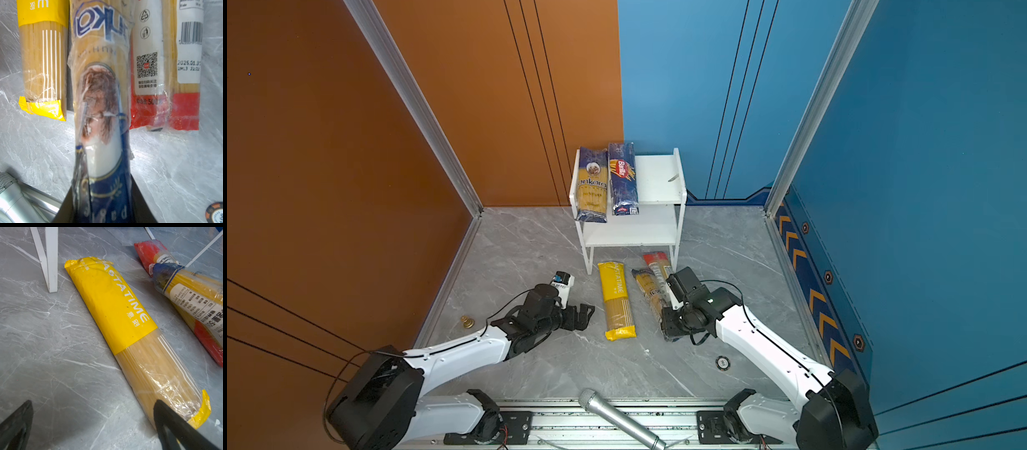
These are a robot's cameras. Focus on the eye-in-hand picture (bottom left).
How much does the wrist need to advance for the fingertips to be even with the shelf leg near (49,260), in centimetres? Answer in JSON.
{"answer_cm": 10.2}
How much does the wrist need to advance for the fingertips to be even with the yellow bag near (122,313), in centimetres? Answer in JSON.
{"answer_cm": 10.9}
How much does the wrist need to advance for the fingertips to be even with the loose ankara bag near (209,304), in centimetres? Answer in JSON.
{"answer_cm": 11.4}
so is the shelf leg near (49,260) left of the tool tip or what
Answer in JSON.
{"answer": true}
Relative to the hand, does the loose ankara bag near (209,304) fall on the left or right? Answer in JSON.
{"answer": "right"}
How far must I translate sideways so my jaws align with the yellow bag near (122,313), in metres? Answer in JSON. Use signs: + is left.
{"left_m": -0.038}
